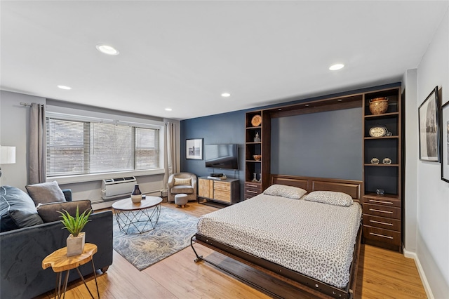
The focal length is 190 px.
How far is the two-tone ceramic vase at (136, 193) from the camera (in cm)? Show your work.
Edge pixels: (135, 184), (137, 203)
Actual size ~ 35.5 cm
Apparent size = sqrt((137 - 135)**2 + (203 - 184)**2) = 19 px
Distance from the camera = focal length * actual size / apparent size = 190 * 35.5 / 19 = 355.0 cm
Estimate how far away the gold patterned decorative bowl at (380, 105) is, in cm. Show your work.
Edge pixels: (369, 106), (388, 106)
Actual size ~ 30.5 cm
Apparent size = 388 - 369 = 19 px
Distance from the camera = focal length * actual size / apparent size = 190 * 30.5 / 19 = 305.0 cm
